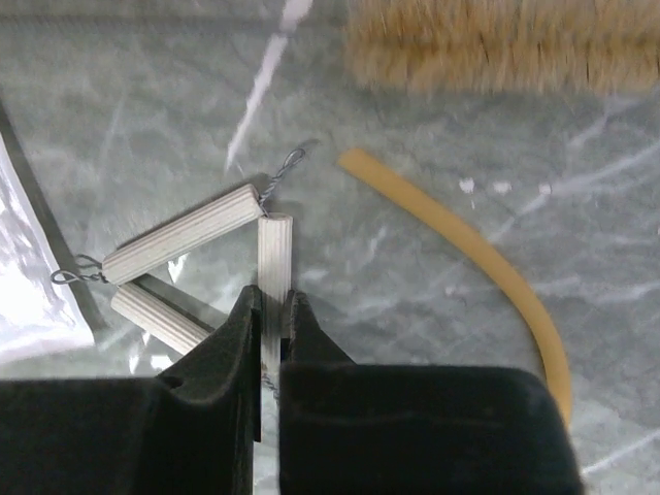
### How far off is the spot at pixel (1, 66) from the spot at pixel (387, 104) in inches? Digits only.
4

### camera to the spot at pixel (387, 104) distance pls
I need it in inches. Digits only.
5

### In this picture, how far from the camera is the spot at pixel (336, 275) in inches? Digits only.
6

